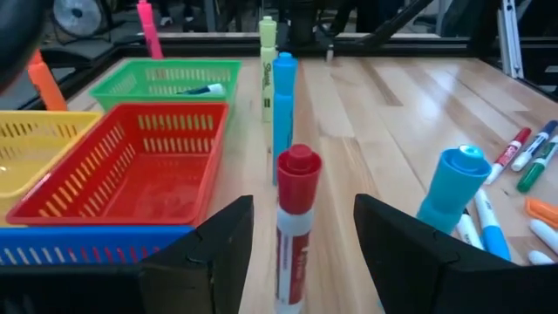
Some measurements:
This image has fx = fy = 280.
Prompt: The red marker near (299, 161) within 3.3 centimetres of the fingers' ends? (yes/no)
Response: yes

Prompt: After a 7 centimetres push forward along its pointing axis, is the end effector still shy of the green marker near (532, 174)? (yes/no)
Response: yes

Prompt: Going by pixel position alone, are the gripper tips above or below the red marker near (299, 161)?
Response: below

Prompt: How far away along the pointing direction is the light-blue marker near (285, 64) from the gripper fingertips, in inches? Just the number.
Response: 4.6

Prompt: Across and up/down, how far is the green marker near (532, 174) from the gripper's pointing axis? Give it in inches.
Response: 9.1 right, then 2.0 down

